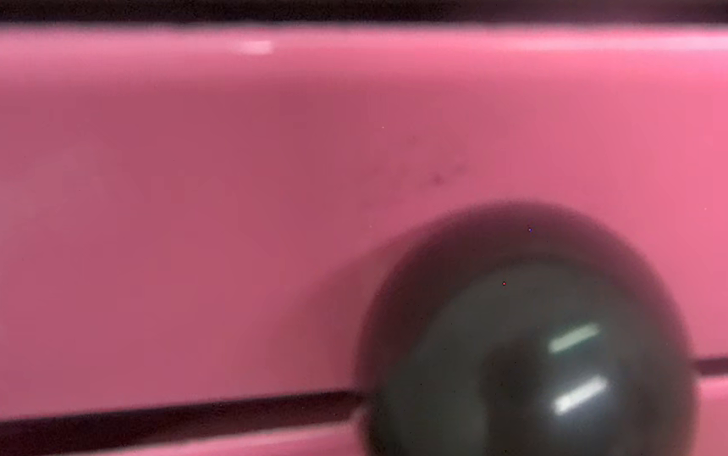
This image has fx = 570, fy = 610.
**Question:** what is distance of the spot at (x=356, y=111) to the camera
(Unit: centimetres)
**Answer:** Its depth is about 4.9 cm.

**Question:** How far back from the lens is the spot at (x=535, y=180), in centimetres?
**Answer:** 5.2 cm from the camera.

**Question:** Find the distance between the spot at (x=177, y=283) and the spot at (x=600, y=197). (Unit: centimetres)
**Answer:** 4.3 cm or so.

